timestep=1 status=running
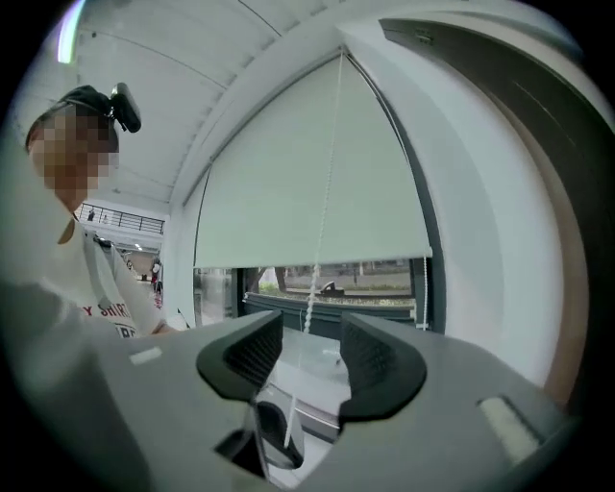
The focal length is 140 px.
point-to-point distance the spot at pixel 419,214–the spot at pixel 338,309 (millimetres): 375
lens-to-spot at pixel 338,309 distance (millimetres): 451
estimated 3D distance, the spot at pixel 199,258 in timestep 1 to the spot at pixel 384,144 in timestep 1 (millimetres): 1518
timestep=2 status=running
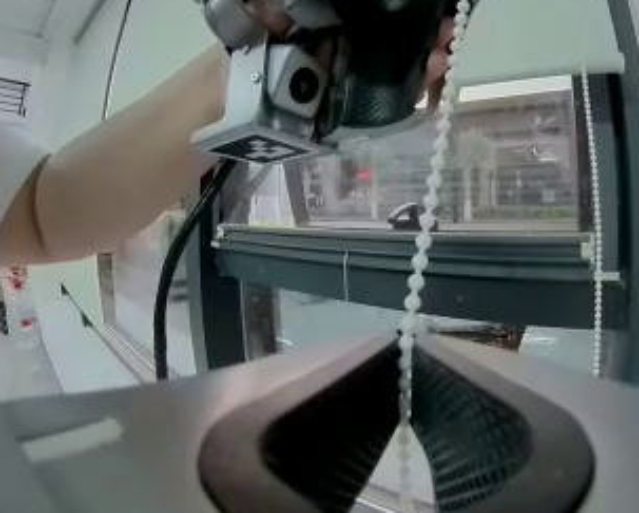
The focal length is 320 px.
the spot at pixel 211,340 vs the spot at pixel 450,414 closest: spot at pixel 450,414
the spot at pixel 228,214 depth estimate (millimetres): 799
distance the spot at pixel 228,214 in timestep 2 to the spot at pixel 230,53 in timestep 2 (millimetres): 663
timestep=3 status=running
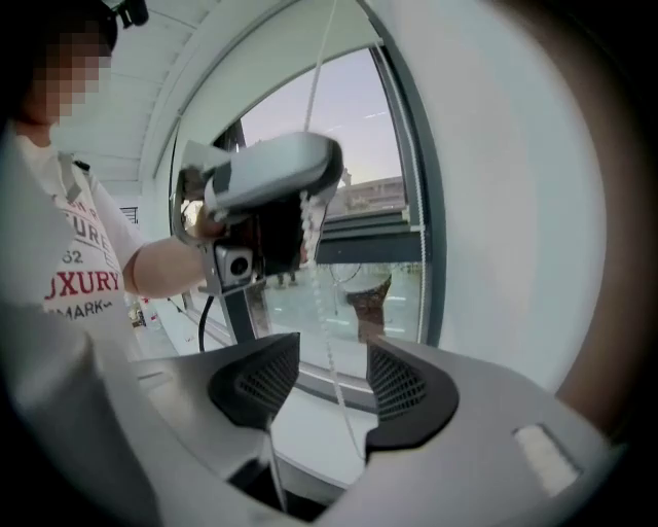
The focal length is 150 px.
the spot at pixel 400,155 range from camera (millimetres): 314
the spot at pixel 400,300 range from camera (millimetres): 450
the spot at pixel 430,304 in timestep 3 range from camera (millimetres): 323
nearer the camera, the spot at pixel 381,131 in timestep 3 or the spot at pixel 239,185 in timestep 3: spot at pixel 239,185 in timestep 3
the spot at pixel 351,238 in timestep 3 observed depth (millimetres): 405
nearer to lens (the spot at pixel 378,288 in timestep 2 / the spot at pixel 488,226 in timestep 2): spot at pixel 488,226 in timestep 2
